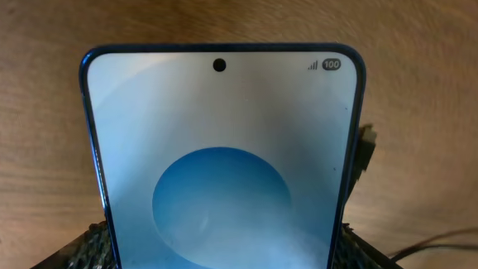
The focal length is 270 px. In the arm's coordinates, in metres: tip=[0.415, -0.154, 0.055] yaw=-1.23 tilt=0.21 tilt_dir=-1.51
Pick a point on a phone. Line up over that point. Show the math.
Phone: pixel (222, 120)
Where the gripper would land: (226, 239)
Offset right in the picture: about -0.002 m
Offset up in the picture: about 0.046 m
Picture right, in the arm's axes = (cos(yaw), sin(yaw)) = (cos(-1.23), sin(-1.23)) = (0.334, -0.942)
Picture up, in the arm's axes = (-sin(yaw), cos(yaw)) = (0.942, 0.334)
Move = offset right * picture right + offset up * picture up = -0.002 * (0.334, -0.942) + 0.046 * (0.942, 0.334) = (0.043, 0.017) m
Target = tip + move = (0.415, -0.154) + (0.043, 0.017) = (0.458, -0.137) m
Length of the move = sqrt(0.043^2 + 0.017^2) = 0.046 m
Lined up before moving (within 0.02 m)? 0.046 >= 0.02, so no
